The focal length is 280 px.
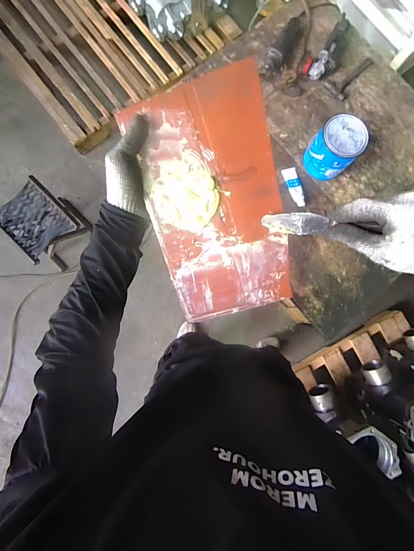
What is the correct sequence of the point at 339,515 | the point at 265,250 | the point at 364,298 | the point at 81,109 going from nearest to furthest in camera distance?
1. the point at 339,515
2. the point at 265,250
3. the point at 364,298
4. the point at 81,109

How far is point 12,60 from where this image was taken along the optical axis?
4.303 feet

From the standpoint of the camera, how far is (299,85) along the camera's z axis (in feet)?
3.50

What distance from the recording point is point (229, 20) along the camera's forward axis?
1440mm

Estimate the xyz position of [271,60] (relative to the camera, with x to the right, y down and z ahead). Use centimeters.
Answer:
(24.1, -80.0, 103.7)

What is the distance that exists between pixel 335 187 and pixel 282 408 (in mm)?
902

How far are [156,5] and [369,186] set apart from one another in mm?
1266

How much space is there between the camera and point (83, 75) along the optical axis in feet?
4.54

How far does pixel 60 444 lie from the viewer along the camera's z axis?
25.8 centimetres

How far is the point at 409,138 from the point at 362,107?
21.5cm

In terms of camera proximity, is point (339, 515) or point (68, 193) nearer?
point (339, 515)

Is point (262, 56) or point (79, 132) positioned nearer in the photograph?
point (262, 56)

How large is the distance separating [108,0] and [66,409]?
1923mm

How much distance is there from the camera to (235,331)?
1.45m

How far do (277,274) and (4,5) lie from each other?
1896mm

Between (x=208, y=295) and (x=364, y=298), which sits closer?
(x=208, y=295)

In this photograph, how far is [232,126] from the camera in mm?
342

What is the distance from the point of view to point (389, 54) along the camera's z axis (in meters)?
1.36

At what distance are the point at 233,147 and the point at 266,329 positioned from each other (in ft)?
4.00

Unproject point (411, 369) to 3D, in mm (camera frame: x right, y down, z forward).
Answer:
(833, 383, 1139)

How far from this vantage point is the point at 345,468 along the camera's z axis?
0.904ft

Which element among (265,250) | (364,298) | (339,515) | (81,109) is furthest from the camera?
(81,109)

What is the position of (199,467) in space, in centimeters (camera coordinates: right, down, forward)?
(-0.7, 17.7, 25.8)
